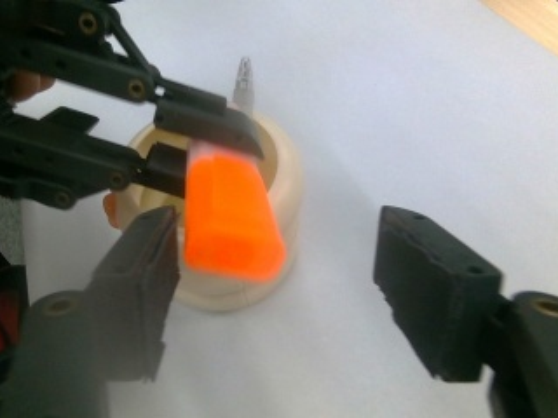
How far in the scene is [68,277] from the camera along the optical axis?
0.262 meters

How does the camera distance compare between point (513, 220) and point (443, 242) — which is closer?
point (443, 242)

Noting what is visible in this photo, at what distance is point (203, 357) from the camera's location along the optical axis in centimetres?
23.6

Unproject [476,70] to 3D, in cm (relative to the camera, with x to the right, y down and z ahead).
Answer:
(18.2, -12.9, 36.8)

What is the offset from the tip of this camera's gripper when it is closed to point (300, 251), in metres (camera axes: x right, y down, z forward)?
(0.017, 0.024, 0.161)

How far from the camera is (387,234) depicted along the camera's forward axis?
0.310ft

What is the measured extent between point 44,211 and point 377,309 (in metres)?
0.264

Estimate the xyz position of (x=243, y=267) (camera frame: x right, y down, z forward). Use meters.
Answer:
(-0.008, 0.014, 0.088)

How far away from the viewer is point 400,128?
1.093ft

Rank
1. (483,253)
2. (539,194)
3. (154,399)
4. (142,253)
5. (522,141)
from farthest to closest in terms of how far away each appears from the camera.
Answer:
(522,141) > (539,194) > (483,253) > (154,399) > (142,253)

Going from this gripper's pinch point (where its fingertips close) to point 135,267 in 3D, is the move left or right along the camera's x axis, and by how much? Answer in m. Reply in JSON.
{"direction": "left", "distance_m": 0.025}

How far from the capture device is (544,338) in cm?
6.0

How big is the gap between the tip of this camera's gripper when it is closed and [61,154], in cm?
7.8

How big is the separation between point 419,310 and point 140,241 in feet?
0.202

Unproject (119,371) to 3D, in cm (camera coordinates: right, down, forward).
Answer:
(-3.1, 3.2, 7.0)

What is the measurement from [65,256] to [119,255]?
0.236m

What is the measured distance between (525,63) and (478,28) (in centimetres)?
6.1

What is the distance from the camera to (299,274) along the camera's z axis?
0.265m

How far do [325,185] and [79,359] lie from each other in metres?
0.262

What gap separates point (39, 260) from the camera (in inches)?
10.55

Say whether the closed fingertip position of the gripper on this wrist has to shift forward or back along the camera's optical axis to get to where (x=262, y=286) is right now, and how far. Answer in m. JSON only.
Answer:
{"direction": "forward", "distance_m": 0.122}

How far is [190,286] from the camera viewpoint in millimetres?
206

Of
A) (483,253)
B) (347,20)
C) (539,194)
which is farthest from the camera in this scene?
(347,20)

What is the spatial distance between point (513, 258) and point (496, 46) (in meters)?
0.229

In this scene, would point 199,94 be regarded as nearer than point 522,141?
Yes

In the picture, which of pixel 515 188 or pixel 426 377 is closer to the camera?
pixel 426 377

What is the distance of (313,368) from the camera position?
0.234 meters
